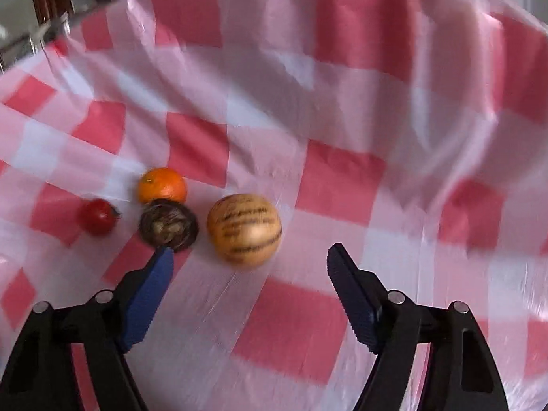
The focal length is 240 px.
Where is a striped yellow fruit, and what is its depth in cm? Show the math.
Location: (244, 229)
Endpoints: (207, 229), (281, 229)
Span in pixels = 281 - 207 = 74 px
Physical span ~ 4.3 cm
Depth = focal length * physical span / span in pixels = 240 * 4.3 / 74 = 13.9 cm
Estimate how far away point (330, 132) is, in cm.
14.4
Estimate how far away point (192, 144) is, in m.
0.19
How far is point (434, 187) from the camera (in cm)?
12.8
